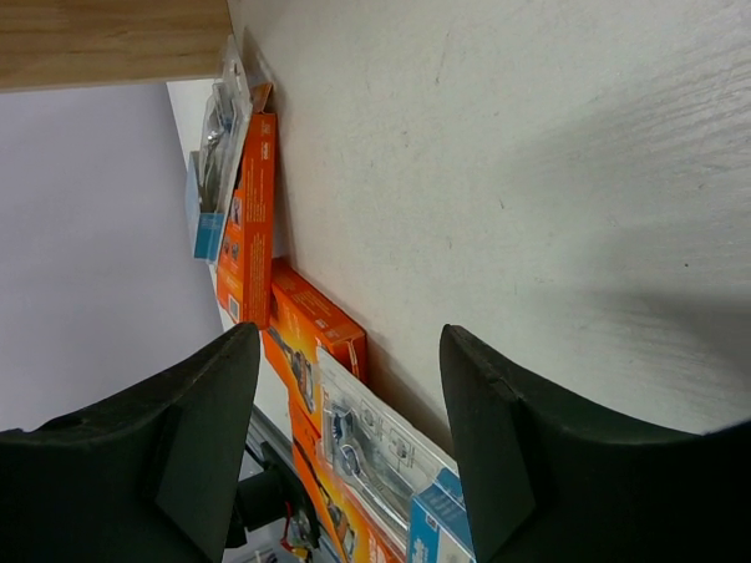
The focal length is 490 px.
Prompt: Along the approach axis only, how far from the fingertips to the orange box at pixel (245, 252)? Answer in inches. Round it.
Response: around 7 inches

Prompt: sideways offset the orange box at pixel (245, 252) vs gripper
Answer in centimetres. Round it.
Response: left 8 centimetres

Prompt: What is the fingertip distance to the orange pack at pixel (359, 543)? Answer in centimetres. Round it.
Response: around 27 centimetres

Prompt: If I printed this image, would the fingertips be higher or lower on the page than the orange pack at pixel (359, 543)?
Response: higher

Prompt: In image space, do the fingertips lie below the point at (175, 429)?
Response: no

